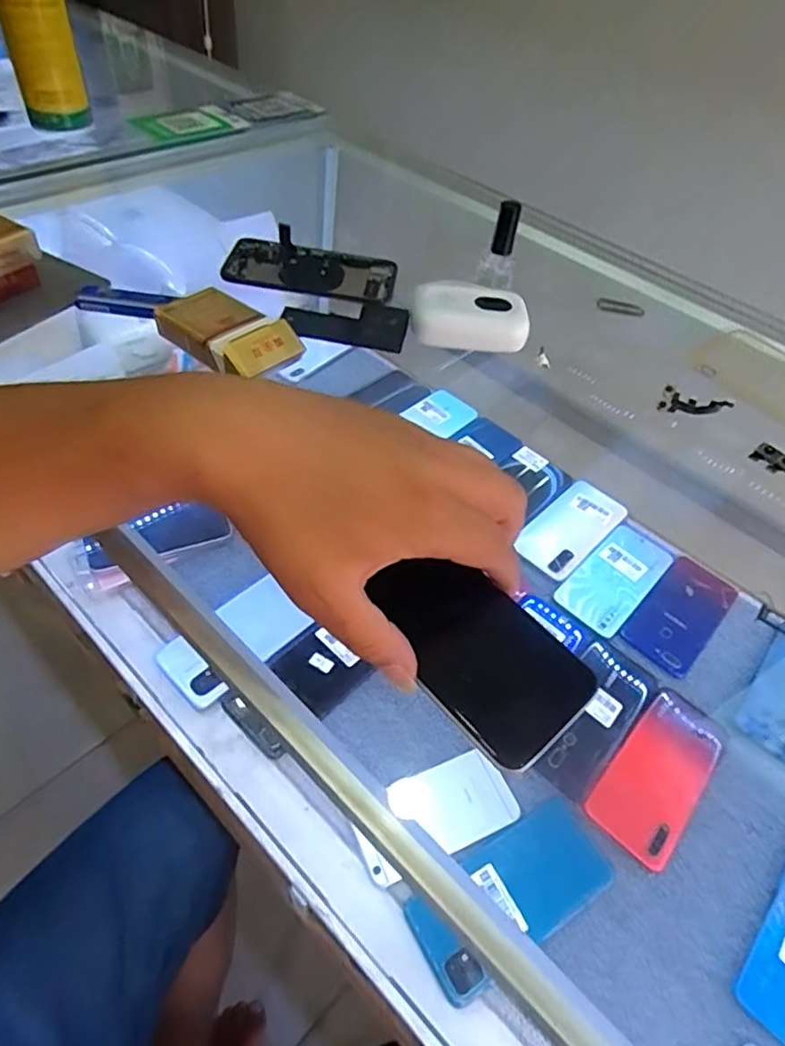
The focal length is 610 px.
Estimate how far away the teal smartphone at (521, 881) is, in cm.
47.5
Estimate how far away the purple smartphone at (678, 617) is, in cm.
66.6
